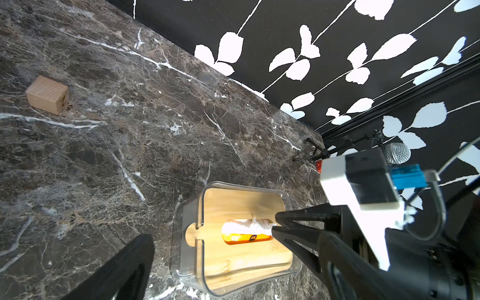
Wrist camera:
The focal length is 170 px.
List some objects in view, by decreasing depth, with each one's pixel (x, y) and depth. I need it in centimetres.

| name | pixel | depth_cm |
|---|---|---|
| silver microphone | [396, 153] | 41.0 |
| wooden block | [45, 93] | 21.5 |

